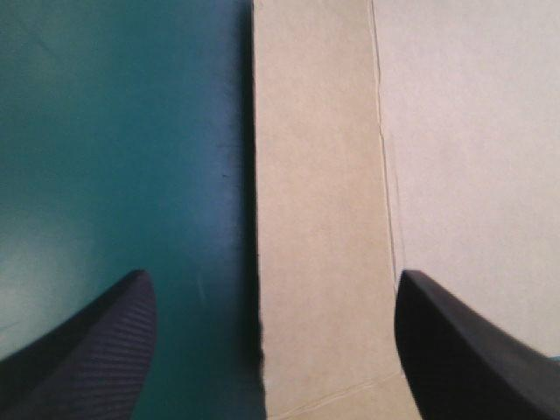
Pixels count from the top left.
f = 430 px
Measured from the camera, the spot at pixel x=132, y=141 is 9.9 in away.
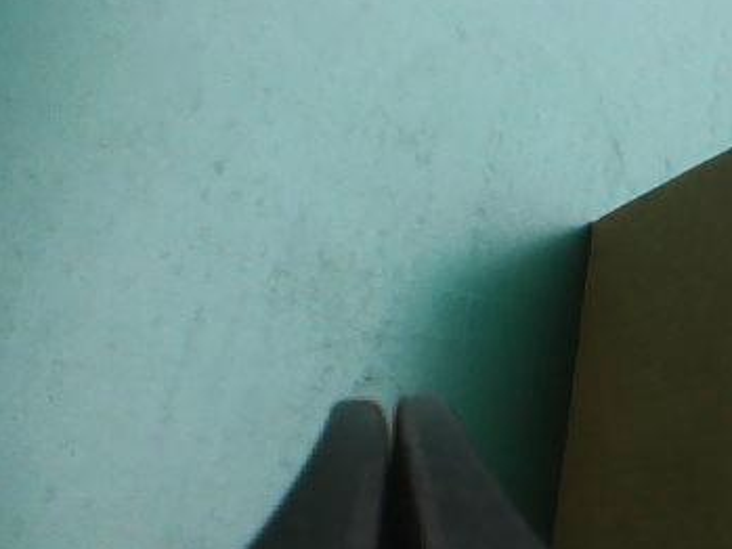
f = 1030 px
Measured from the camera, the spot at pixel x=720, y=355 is 11.1 in away.
